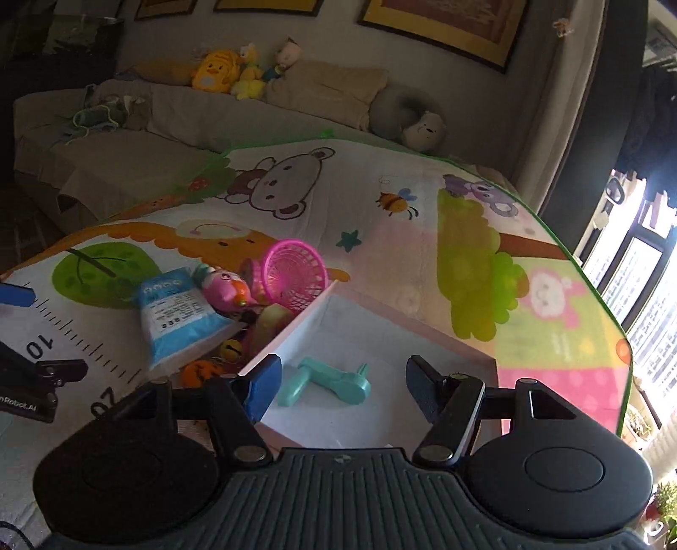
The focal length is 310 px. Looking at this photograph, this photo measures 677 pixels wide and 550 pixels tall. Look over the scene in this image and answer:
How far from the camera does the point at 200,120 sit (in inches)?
48.96

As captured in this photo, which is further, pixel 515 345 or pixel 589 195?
pixel 589 195

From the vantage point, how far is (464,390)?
83mm

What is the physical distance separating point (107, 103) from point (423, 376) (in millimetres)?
1923

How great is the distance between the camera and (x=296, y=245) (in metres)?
0.341

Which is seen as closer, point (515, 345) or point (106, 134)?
point (515, 345)

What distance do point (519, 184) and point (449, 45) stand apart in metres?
0.814

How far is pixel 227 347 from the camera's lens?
25.9 centimetres

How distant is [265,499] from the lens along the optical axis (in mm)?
43

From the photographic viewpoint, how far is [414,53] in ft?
3.555

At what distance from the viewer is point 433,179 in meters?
0.590

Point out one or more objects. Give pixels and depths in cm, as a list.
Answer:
- small bell [231, 349]: 25.9 cm
- teal plastic crank [326, 381]: 28.0 cm
- ribbed pink basket [294, 275]: 35.0 cm
- crinkly blue-and-white packet [178, 317]: 24.2 cm
- open box [292, 326]: 26.9 cm
- glossy pink toy [224, 292]: 26.9 cm

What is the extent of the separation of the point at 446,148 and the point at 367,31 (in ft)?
2.197

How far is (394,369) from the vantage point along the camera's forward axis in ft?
1.127

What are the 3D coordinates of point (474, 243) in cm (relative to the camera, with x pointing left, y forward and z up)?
(-21.3, 48.0, 6.7)

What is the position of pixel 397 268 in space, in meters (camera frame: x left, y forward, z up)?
(-0.086, 0.504, 0.026)

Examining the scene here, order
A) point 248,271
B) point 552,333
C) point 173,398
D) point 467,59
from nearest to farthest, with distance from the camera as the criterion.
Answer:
1. point 173,398
2. point 248,271
3. point 552,333
4. point 467,59

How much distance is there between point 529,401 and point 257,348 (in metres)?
0.235
